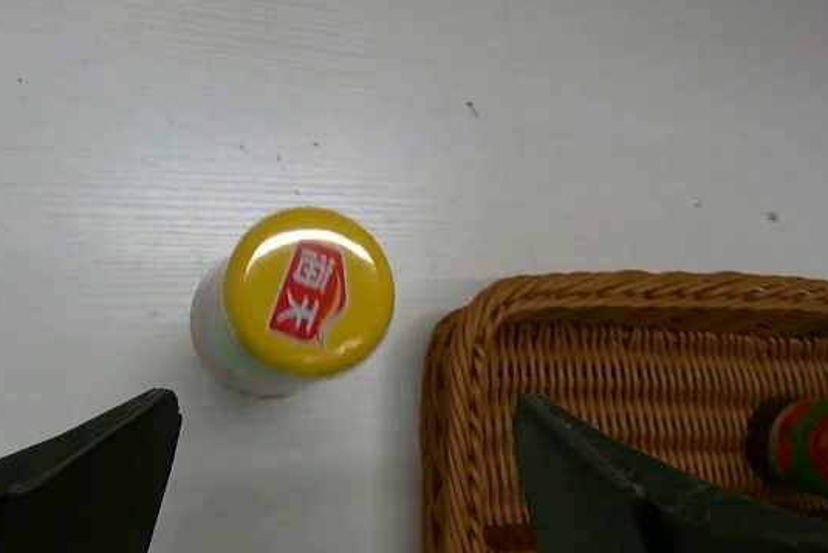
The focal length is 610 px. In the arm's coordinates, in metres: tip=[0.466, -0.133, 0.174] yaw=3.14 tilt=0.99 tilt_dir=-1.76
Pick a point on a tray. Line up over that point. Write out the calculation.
Tray: at (666, 361)
Spot straight below the gripper: (270, 396)
Error right in the picture ≈ 0.222 m
Error up in the picture ≈ 0.018 m
Picture right, in the arm's axes = (cos(yaw), sin(yaw)) = (cos(3.14), sin(3.14)) = (-1.000, 0.002)
Picture up, in the arm's axes = (-sin(yaw), cos(yaw)) = (-0.002, -1.000)
Move = error right × picture right + error up × picture up = 0.222 × (-1.000, 0.002) + 0.018 × (-0.002, -1.000) = (-0.222, -0.018) m
Target = tip + move = (0.466, -0.133) + (-0.222, -0.018) = (0.244, -0.151) m
Length of the move = √((-0.222)² + (-0.018)²) = 0.223 m
Already lined up (within 0.02 m)? 0.223 ≥ 0.02, so no
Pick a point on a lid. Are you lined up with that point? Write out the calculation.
Lid: at (308, 281)
Spot straight below the gripper: (270, 396)
Error right in the picture ≈ -0.015 m, after correcting for the viewing angle (in raw pixels, the point is right of the landing spot)
Error up in the picture ≈ 0.024 m
Picture right, in the arm's axes = (cos(yaw), sin(yaw)) = (cos(3.14), sin(3.14)) = (-1.000, 0.002)
Picture up, in the arm's axes = (-sin(yaw), cos(yaw)) = (-0.002, -1.000)
Move = error right × picture right + error up × picture up = -0.015 × (-1.000, 0.002) + 0.024 × (-0.002, -1.000) = (0.015, -0.024) m
Target = tip + move = (0.466, -0.133) + (0.015, -0.024) = (0.481, -0.157) m
Length of the move = √(0.015² + (-0.024)²) = 0.028 m
Lined up (within 0.02 m)? 0.028 ≥ 0.02, so no
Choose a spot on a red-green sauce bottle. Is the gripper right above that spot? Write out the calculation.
Red-green sauce bottle: at (811, 446)
Spot straight below the gripper: (270, 396)
Error right in the picture ≈ 0.274 m
Error up in the picture ≈ -0.028 m
Picture right, in the arm's axes = (cos(yaw), sin(yaw)) = (cos(3.14), sin(3.14)) = (-1.000, 0.002)
Picture up, in the arm's axes = (-sin(yaw), cos(yaw)) = (-0.002, -1.000)
Move = error right × picture right + error up × picture up = 0.274 × (-1.000, 0.002) + (-0.028) × (-0.002, -1.000) = (-0.274, 0.029) m
Target = tip + move = (0.466, -0.133) + (-0.274, 0.029) = (0.192, -0.104) m
Length of the move = √((-0.274)² + 0.029²) = 0.276 m
Lined up (within 0.02 m)? 0.276 ≥ 0.02, so no
